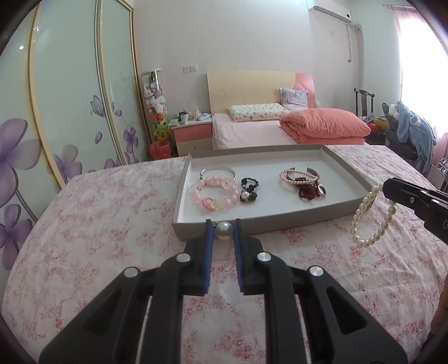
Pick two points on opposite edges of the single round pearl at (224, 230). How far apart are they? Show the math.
Real size ≈ 1.4 cm
Endpoints: (224, 221), (224, 240)
Apparent size = 240 - 221 = 19 px
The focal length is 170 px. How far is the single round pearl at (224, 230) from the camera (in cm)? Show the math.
Distance from the camera = focal length · real size / apparent size = 170 · 1.4 / 19 = 12.5 cm
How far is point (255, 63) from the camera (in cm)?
180.7
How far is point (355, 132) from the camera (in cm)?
102.0
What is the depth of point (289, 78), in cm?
187.6
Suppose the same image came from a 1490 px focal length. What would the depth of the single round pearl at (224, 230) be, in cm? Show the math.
Distance from the camera = focal length · real size / apparent size = 1490 · 1.4 / 19 = 109.8 cm
